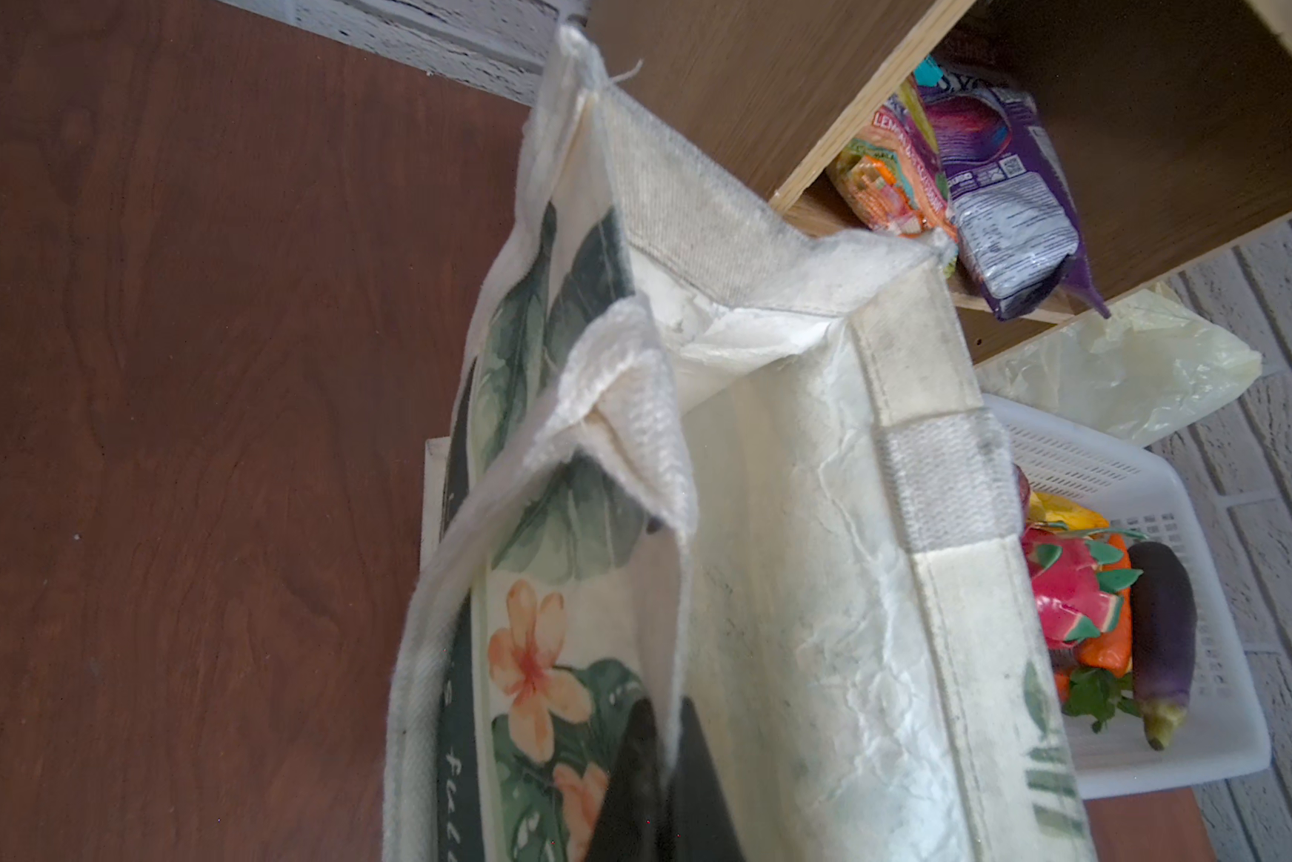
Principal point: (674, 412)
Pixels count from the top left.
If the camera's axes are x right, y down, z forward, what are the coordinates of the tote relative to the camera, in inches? (1.1, -1.1, 7.0)
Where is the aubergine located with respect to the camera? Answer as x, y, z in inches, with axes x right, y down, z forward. (18.5, 5.6, 18.5)
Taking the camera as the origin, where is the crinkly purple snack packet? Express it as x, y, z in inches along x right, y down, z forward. (8.1, -4.8, 11.5)
